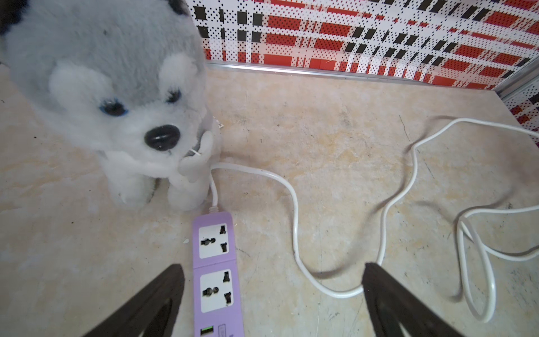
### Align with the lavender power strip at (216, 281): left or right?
In this image, the lavender power strip at (216, 281) sits on the gripper's left.

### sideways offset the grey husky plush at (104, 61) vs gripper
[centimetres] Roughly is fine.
Compared with the fingertips, the grey husky plush at (104, 61) sits off to the side by 9 cm left.

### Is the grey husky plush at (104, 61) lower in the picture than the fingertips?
No.

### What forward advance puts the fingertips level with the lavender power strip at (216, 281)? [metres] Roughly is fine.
Measured along the approach axis, the fingertips are short of the lavender power strip at (216, 281) by 0.07 m.

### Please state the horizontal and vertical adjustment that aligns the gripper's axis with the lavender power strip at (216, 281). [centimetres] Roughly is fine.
In gripper coordinates, pointing the fingers straight at the lavender power strip at (216, 281) calls for a shift of 6 cm left and 12 cm down.

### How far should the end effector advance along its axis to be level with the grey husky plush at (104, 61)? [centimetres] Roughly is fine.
For the fingertips to be even with the grey husky plush at (104, 61), the arm must advance 5 cm.

